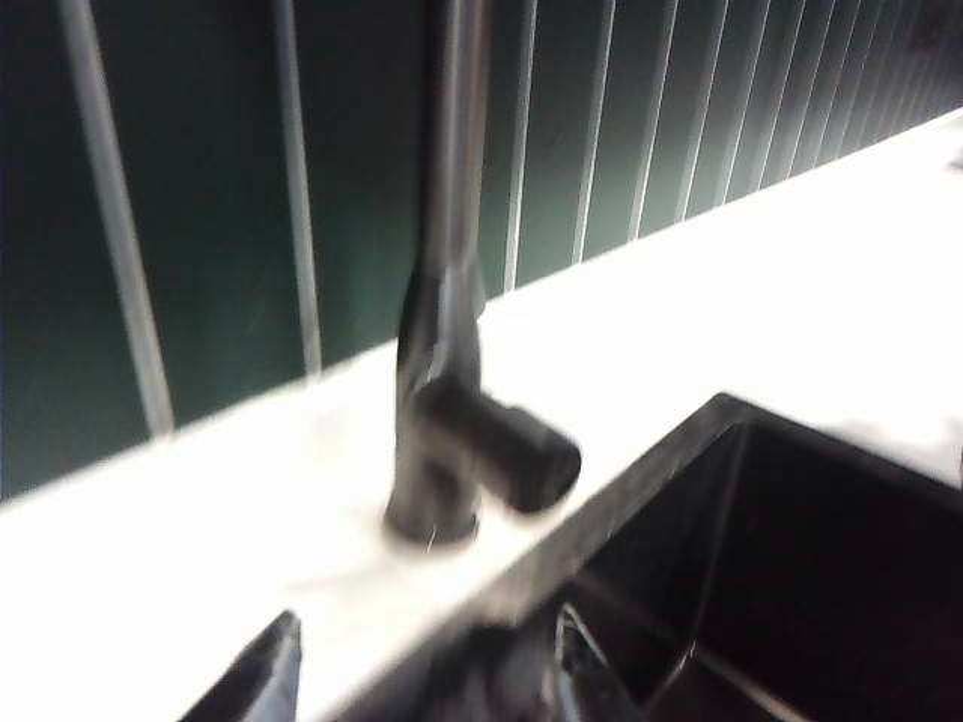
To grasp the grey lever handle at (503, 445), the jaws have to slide right.
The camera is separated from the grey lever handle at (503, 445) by 10.5 in.
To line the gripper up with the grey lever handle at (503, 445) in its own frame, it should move 0.4 in to the right and 3.1 in down.
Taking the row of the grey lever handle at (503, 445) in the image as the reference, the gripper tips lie below it.
